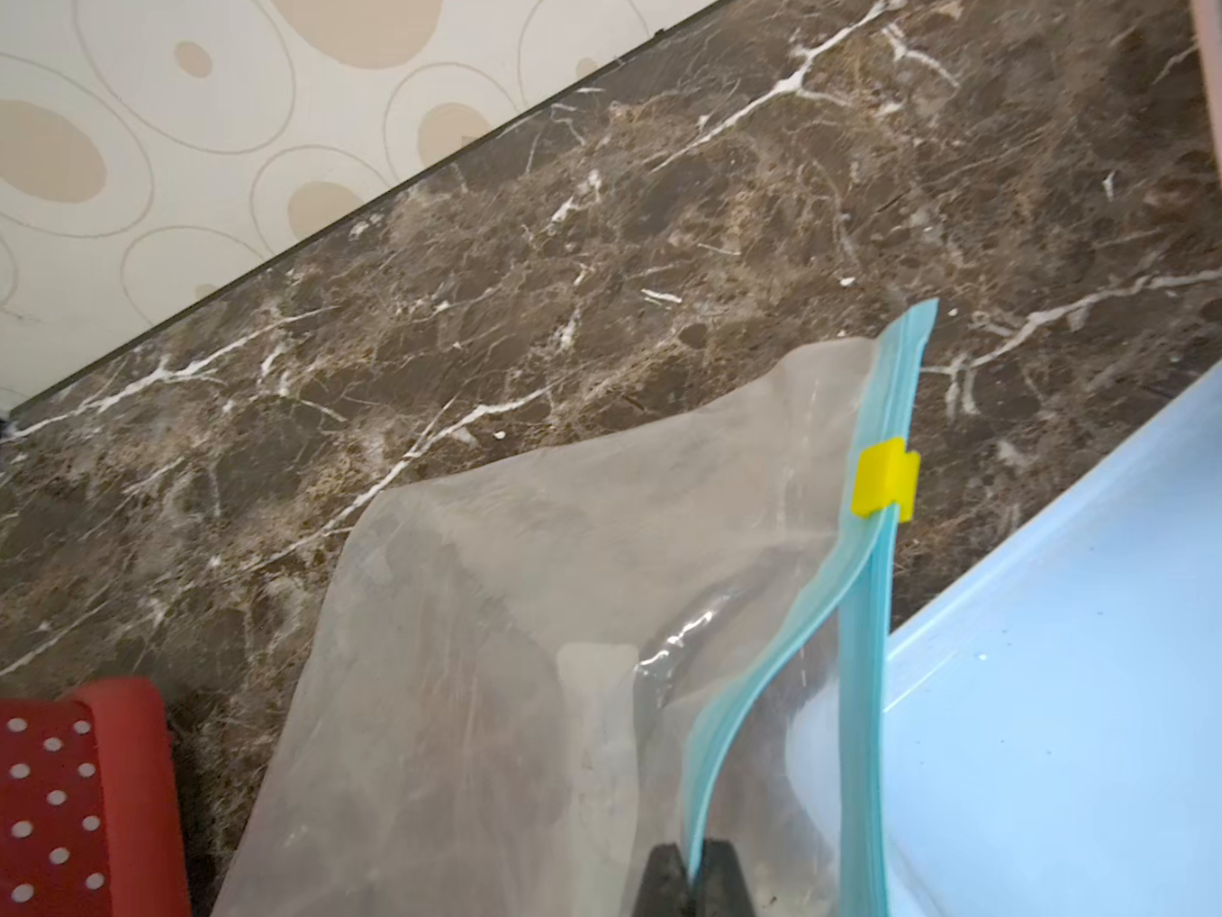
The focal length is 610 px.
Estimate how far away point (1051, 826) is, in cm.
22.6
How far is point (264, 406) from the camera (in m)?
0.395
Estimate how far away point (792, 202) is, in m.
0.351
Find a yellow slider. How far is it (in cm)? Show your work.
Location: (886, 478)
Edges: (881, 509), (892, 438)
Span in the image = √((892 − 881)² + (509 − 438)²) = 72 px
Physical span ≈ 1.4 cm
Distance from the camera = focal length × physical span ÷ span in the image = 610 × 1.4 ÷ 72 = 11.9 cm
